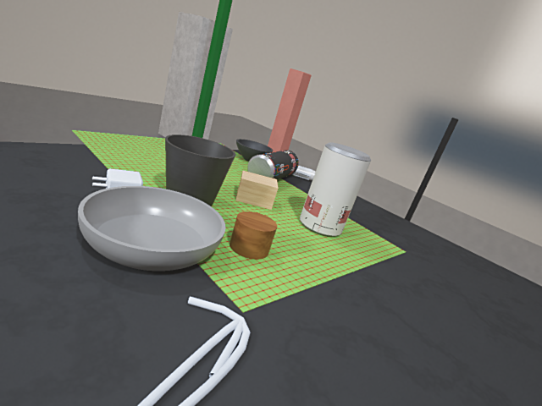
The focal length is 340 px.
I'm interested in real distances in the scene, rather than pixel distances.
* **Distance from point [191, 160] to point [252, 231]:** 120 mm
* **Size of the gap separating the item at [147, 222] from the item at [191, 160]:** 24 mm
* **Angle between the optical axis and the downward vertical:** 70°
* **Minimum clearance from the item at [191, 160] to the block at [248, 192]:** 33 mm
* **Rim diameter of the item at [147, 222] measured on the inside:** 129 mm
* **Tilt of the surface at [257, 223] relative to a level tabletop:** 0°
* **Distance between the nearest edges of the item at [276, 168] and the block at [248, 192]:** 50 mm
